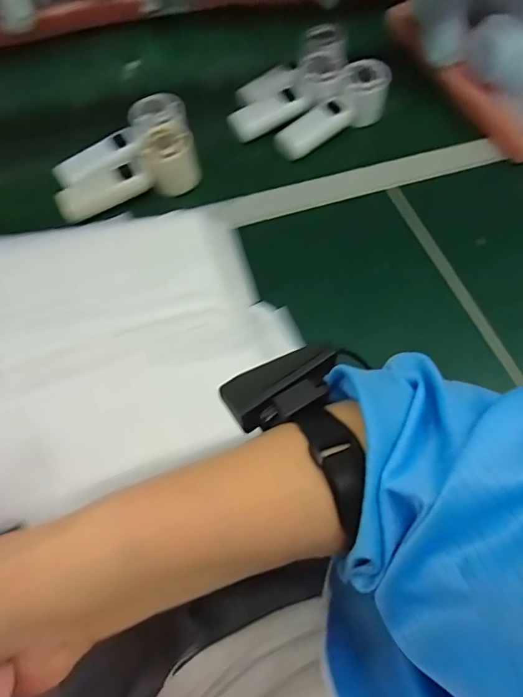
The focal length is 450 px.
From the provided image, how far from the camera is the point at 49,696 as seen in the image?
1.417ft

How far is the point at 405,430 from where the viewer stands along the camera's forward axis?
211mm

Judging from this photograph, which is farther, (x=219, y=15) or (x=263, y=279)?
(x=219, y=15)

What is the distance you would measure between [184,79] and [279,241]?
17.05 inches

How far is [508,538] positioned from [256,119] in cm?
53.4

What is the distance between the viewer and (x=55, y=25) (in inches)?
26.19

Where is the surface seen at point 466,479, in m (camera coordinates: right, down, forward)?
(0.083, 0.053, 0.180)

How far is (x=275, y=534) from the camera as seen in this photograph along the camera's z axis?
19.4 cm

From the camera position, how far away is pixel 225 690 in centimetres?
32.3

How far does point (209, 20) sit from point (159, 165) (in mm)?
397

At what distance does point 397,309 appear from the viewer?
507mm

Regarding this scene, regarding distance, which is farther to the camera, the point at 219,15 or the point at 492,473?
the point at 219,15

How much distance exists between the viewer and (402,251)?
0.497 metres

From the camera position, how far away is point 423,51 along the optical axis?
0.608 m

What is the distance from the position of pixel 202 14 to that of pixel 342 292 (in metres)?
0.530

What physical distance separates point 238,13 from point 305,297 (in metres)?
0.497

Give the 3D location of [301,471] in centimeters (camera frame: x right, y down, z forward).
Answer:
(1.9, 5.7, 20.7)

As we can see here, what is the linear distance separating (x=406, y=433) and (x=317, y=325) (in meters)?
0.358

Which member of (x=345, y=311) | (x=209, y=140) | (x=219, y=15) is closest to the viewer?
(x=345, y=311)

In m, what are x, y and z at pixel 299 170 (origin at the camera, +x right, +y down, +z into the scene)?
(0.052, -0.247, 0.617)

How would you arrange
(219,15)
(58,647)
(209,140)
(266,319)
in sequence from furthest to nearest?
1. (209,140)
2. (219,15)
3. (266,319)
4. (58,647)

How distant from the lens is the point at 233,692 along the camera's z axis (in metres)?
0.311

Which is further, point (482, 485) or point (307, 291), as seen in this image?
point (307, 291)
